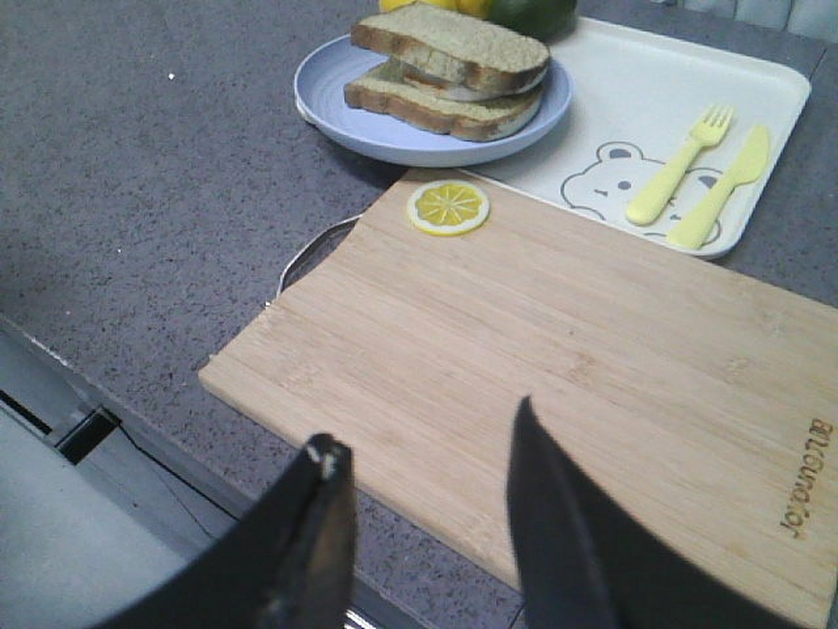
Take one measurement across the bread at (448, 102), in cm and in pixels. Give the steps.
True span ≈ 15.2 cm
Endpoints: (348, 85), (531, 117)
Span in pixels = √((531 − 348)² + (117 − 85)²) = 186 px
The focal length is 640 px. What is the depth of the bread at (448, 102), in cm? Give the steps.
Distance from the camera = focal length × true span ÷ span in pixels = 640 × 15.2 ÷ 186 = 52.3 cm
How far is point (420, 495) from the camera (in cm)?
32.4
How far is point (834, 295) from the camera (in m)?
0.413
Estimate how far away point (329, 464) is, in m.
0.098
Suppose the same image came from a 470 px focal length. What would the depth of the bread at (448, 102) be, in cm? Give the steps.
Distance from the camera = focal length × true span ÷ span in pixels = 470 × 15.2 ÷ 186 = 38.4 cm
